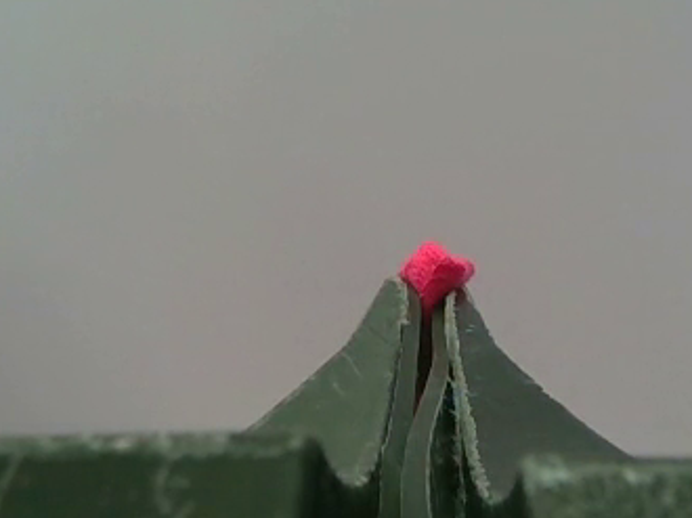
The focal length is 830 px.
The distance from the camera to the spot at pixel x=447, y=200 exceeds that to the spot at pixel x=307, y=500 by 25.7 in.
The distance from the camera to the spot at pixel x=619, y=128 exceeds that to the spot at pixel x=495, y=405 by 21.6 in.
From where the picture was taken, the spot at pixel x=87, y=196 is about 29.8 in away.
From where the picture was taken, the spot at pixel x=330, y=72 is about 26.3 in away.
